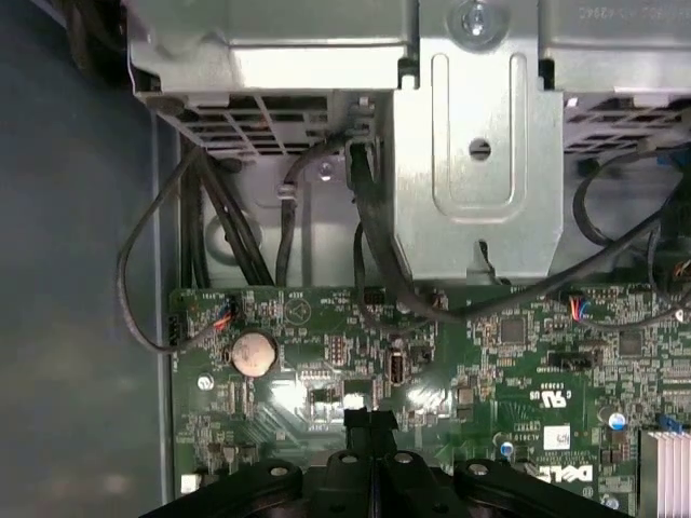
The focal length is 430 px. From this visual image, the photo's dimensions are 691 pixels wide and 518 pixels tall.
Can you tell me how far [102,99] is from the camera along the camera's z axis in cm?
14.9

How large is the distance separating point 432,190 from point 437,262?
0.067 ft

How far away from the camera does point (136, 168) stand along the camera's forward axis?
0.176m

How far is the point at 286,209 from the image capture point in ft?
0.713

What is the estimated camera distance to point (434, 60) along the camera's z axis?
0.392 ft

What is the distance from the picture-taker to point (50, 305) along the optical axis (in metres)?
0.121

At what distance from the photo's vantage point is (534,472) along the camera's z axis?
20.6 centimetres

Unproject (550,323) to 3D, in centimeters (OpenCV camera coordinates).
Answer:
(10.0, 2.9, 20.7)

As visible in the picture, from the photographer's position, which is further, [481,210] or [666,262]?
[666,262]

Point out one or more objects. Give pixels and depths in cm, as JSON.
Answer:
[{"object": "coin battery", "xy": [254, 353], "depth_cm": 19.8}, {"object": "metal drive cage", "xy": [474, 139], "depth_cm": 12.0}]

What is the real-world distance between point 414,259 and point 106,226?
11.0 centimetres

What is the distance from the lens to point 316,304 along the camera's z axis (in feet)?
0.671

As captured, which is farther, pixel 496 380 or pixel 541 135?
pixel 496 380

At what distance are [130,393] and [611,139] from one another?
0.226 metres

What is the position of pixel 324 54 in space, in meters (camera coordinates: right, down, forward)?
(-0.006, -0.059, 0.120)

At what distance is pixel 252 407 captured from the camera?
20.5cm

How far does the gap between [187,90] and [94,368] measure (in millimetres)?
97
